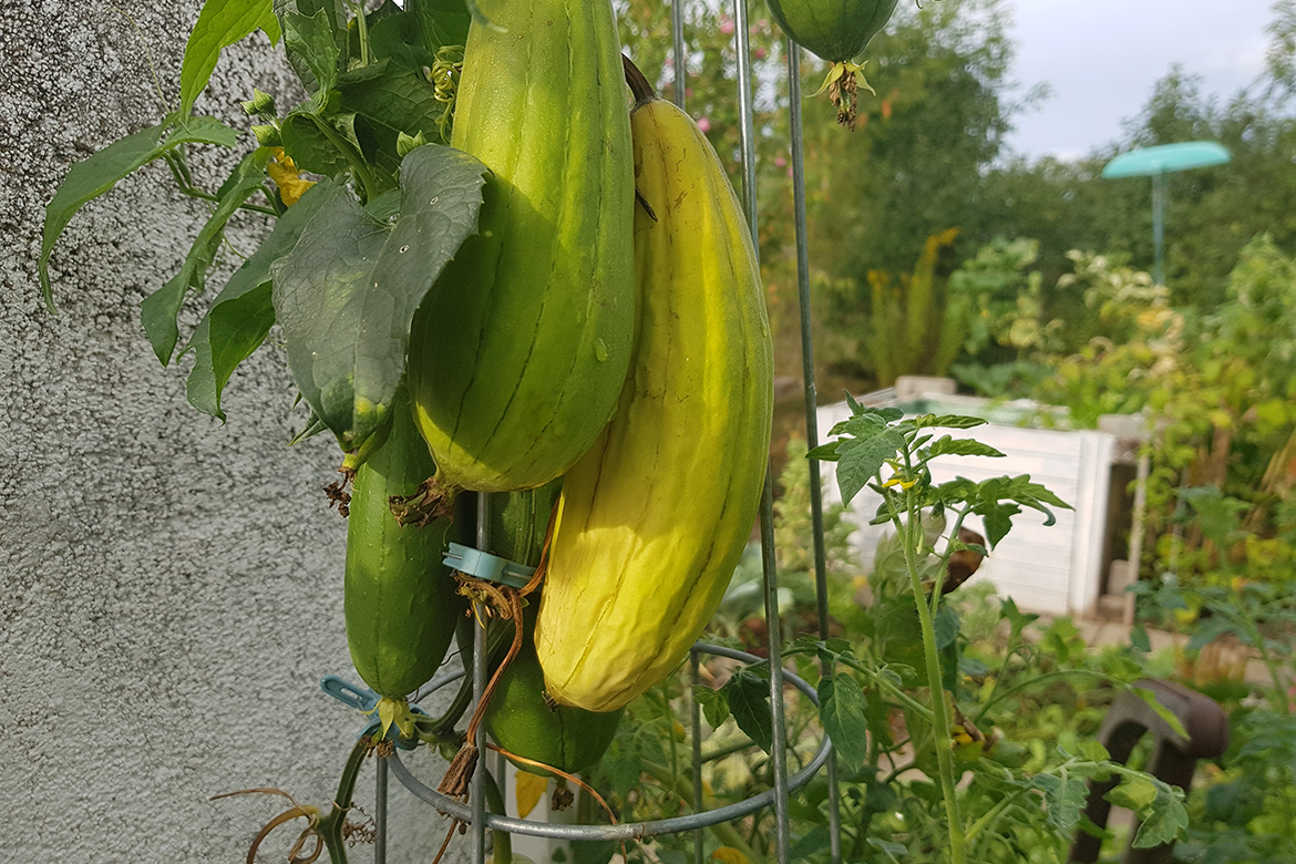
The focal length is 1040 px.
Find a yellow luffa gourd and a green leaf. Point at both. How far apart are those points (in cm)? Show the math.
Yellow luffa gourd: pixel (665, 441), depth ~ 44.5 cm
Green leaf: pixel (370, 288), depth ~ 37.4 cm
Gap in the image plane ~ 12.1 cm
Depth gap = 44.5 - 37.4 = 7.1 cm
Straight-line distance = sqrt(gap in the image plane**2 + depth gap**2) = sqrt(12.1**2 + 7.1**2) = 14.0 cm
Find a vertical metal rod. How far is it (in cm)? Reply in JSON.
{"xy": [1159, 227], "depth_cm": 367.6}
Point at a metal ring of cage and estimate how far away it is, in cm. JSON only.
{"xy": [619, 830], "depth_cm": 47.9}
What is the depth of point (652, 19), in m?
2.025
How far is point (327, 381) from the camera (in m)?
0.364
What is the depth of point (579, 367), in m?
0.397
